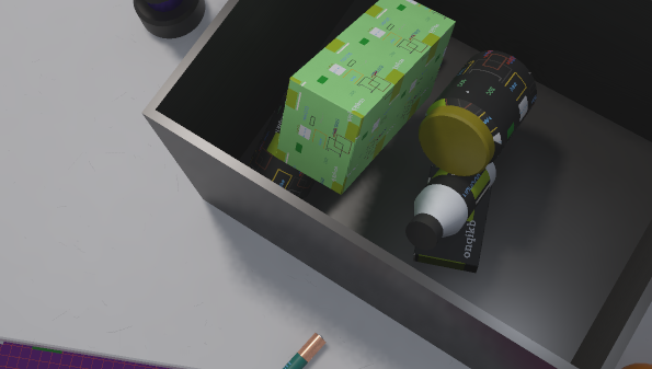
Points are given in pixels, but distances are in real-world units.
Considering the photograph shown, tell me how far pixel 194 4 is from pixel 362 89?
0.335 metres

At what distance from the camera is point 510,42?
2.814 ft

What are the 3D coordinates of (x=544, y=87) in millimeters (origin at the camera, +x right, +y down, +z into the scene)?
(228, -102, 892)

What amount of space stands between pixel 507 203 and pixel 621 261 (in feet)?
0.399

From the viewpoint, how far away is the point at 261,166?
0.816 metres

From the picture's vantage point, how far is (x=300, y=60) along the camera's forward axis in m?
0.900

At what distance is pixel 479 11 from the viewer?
84.2cm

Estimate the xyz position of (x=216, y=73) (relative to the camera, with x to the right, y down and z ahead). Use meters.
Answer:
(-0.095, -0.096, 0.742)

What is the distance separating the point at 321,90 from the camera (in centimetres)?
65.4

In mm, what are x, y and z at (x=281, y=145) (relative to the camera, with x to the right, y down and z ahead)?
(-37, -33, 707)

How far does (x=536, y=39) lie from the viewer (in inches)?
32.47

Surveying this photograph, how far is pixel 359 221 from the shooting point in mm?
861

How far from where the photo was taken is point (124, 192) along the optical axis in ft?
2.943

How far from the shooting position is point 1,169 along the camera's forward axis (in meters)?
0.918
